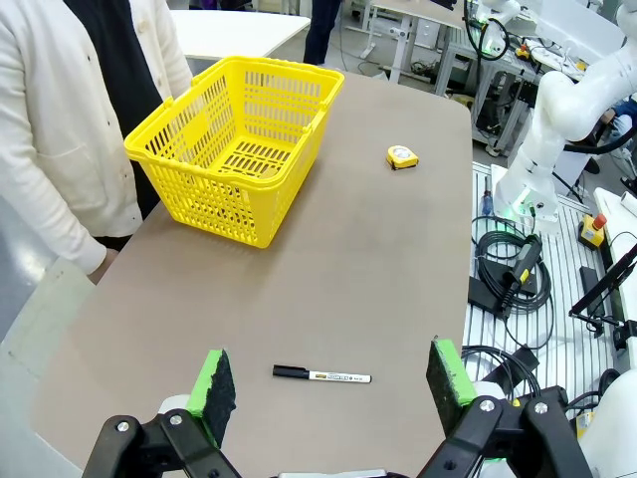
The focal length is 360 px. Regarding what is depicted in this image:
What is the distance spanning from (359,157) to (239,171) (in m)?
0.266

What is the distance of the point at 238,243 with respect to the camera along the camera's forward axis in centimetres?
61.0

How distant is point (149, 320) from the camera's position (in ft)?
1.662

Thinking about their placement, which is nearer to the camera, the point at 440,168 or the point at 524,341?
the point at 524,341

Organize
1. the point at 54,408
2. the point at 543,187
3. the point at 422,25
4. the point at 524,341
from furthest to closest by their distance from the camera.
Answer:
the point at 422,25 > the point at 543,187 > the point at 524,341 > the point at 54,408

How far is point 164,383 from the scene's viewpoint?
17.69 inches

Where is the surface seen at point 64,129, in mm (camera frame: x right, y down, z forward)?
(-420, -187, 474)

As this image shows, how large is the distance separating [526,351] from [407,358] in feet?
1.149

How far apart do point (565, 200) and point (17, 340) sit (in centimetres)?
236.7

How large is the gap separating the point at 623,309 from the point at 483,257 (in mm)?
442

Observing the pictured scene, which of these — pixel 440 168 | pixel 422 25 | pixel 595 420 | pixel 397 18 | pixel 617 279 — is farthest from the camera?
pixel 397 18

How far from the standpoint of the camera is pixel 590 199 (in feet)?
7.140

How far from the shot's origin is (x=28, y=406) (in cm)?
107.1

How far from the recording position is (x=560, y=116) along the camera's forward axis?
641 mm

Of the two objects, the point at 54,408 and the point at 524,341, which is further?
the point at 524,341

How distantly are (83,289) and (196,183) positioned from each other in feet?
4.606

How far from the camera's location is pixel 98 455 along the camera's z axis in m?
0.073

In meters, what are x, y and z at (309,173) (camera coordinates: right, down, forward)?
(-0.017, -0.142, 0.736)

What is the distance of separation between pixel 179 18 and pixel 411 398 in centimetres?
183.7

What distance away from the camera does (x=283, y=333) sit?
20.36 inches

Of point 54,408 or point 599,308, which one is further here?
point 599,308

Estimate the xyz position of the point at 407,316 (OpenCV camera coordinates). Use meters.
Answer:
(0.143, 0.117, 0.551)

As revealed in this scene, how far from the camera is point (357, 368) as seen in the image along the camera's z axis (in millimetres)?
491
